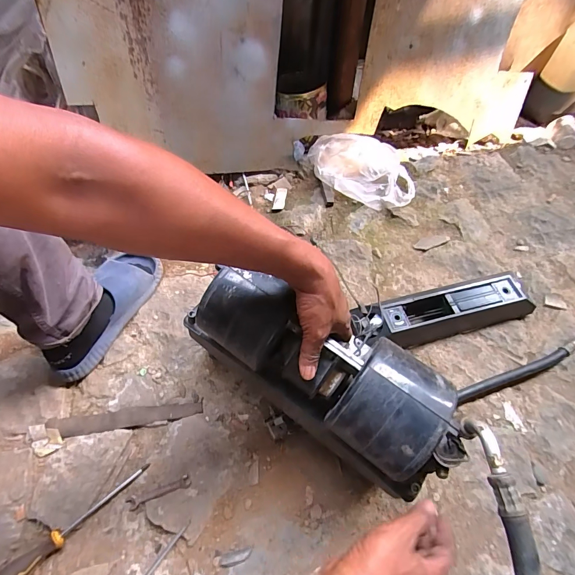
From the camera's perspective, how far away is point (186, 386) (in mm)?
678

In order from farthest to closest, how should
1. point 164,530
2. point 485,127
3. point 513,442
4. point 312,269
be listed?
point 485,127 > point 513,442 > point 164,530 > point 312,269

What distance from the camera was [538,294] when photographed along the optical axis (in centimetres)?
79.3

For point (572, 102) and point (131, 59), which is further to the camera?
point (572, 102)

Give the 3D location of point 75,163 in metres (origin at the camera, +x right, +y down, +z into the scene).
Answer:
(-0.139, -0.081, 0.235)

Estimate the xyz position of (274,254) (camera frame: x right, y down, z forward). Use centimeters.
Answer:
(-1.2, -3.1, 34.2)

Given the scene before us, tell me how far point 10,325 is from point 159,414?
1.182ft

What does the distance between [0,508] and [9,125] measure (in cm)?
62.3

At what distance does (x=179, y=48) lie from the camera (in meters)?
0.71

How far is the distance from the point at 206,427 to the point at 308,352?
33.5 cm

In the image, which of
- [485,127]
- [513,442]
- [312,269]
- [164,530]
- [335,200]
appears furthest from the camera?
[485,127]

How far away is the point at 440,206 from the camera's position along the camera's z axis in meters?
0.91

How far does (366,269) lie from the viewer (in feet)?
2.70

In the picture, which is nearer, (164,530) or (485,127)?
(164,530)

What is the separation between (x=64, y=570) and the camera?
534mm

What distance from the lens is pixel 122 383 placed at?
0.66 m

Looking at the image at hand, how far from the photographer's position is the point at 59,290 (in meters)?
0.54

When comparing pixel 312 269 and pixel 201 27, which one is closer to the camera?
pixel 312 269

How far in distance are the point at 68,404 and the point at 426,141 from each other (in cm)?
112.2

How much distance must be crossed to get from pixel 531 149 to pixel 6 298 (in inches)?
51.29

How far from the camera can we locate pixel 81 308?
582 mm

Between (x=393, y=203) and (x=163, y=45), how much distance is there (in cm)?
60.7

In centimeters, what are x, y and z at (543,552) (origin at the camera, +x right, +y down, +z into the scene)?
(39.8, 41.1, 55.7)
